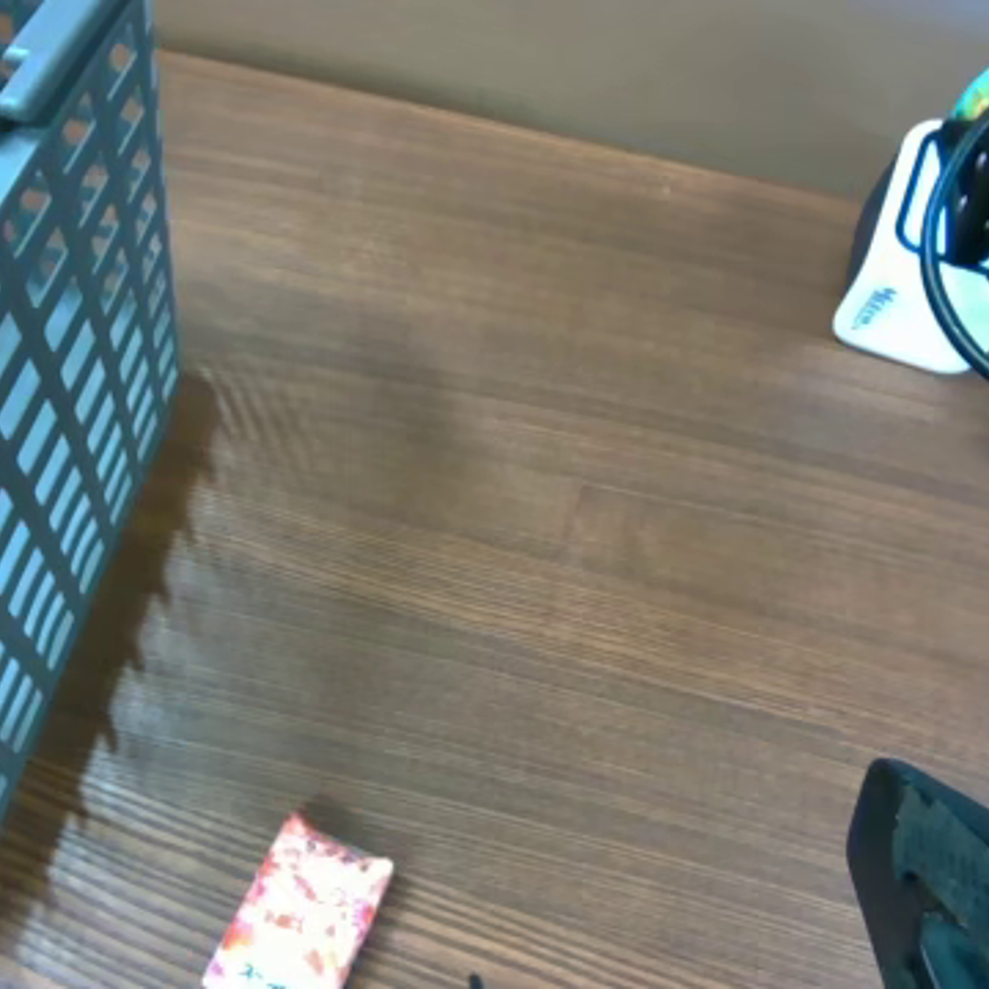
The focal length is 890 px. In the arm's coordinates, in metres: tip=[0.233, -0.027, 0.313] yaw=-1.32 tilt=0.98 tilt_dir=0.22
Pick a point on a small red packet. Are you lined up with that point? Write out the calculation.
Small red packet: pixel (292, 938)
Where the gripper would land, going straight down: (361, 955)
Error right in the image ≈ -0.027 m
Error up in the image ≈ 0.006 m
Image right, in the arm's axes = (cos(yaw), sin(yaw)) = (cos(-1.32), sin(-1.32)) = (0.248, -0.969)
Image up, in the arm's axes = (-sin(yaw), cos(yaw)) = (0.969, 0.248)
Move = error right * image right + error up * image up = -0.027 * (0.248, -0.969) + 0.006 * (0.969, 0.248) = (-0.001, 0.028) m
Target = tip + move = (0.233, -0.027) + (-0.001, 0.028) = (0.232, 0.001) m
Length of the move = sqrt((-0.001)^2 + 0.028^2) = 0.028 m
Lined up (within 0.02 m)? 0.028 >= 0.02, so no
